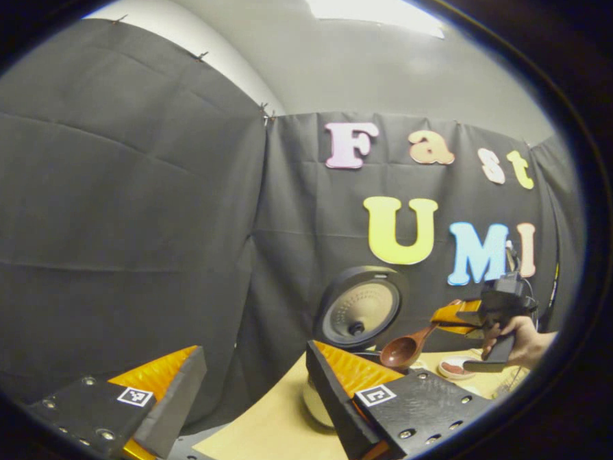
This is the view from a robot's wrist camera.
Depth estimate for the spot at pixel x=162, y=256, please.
59.4 cm
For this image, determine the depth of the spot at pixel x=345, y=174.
109.6 cm
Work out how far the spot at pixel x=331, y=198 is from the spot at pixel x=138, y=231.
85.7 cm
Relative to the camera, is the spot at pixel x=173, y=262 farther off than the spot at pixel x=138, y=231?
yes
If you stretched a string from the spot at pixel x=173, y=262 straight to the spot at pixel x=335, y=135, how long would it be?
113.0 cm
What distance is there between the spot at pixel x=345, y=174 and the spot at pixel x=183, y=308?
101.9 cm
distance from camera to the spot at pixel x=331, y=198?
107.6 cm
